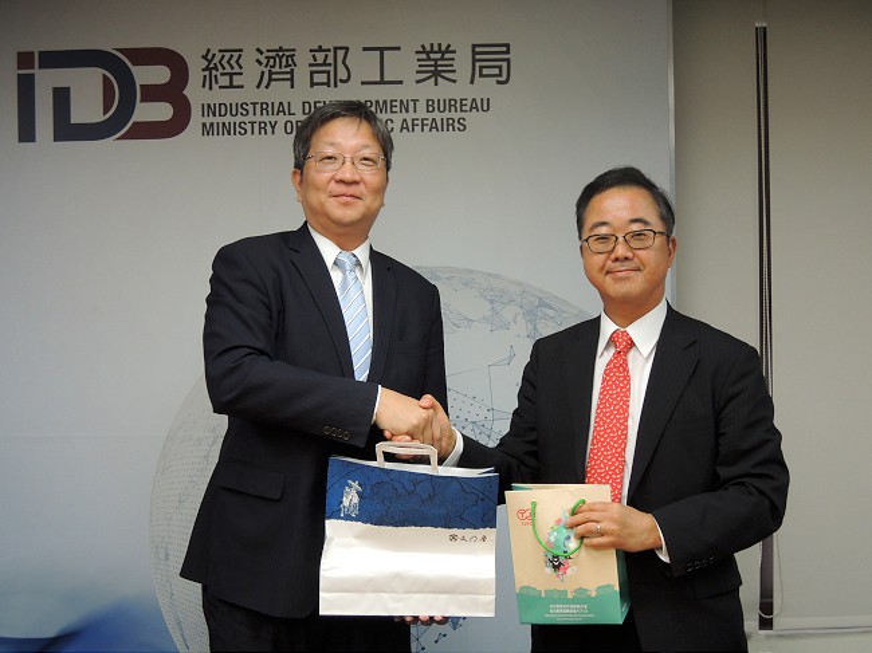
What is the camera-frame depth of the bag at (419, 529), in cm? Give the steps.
Opposite edges: (324, 529), (496, 529)
True size parallel to the image plane ≈ 29.1 cm
Apparent size = 496 − 324 = 172 px
Focal length ≈ 1260 px
Depth = focal length × true size ÷ apparent size = 1260 × 29.1 ÷ 172 = 213.2 cm
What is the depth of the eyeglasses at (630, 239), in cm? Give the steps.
Opposite edges: (582, 244), (667, 235)
True size parallel to the image plane ≈ 15.4 cm
Apparent size = √((667 − 582)² + (244 − 235)²) = 85 px
Depth = focal length × true size ÷ apparent size = 1260 × 15.4 ÷ 85 = 228.3 cm
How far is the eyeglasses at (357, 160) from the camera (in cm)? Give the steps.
Opposite edges: (305, 162), (385, 162)
True size parallel to the image plane ≈ 14.7 cm
Apparent size = 385 − 305 = 80 px
Depth = focal length × true size ÷ apparent size = 1260 × 14.7 ÷ 80 = 231.5 cm
